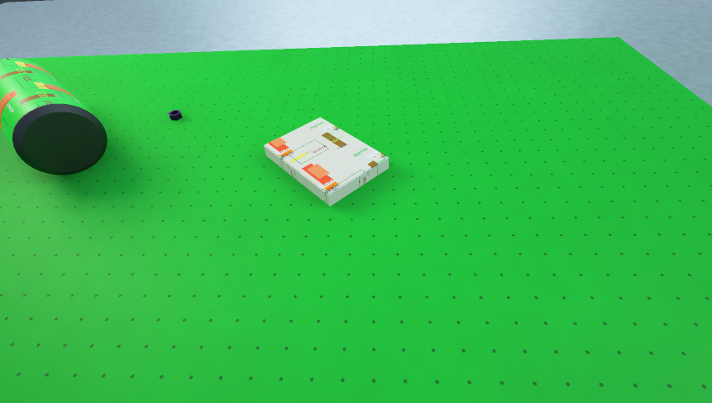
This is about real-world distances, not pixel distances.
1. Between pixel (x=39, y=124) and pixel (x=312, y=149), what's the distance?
Approximately 17.9 cm
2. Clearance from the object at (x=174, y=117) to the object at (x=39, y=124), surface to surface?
Approximately 5.3 cm
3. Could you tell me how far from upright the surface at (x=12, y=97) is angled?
Approximately 70 degrees
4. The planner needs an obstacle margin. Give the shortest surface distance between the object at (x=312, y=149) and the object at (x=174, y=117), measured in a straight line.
Approximately 10.8 cm
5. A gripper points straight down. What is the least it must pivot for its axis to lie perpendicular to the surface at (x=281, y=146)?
Approximately 0 degrees
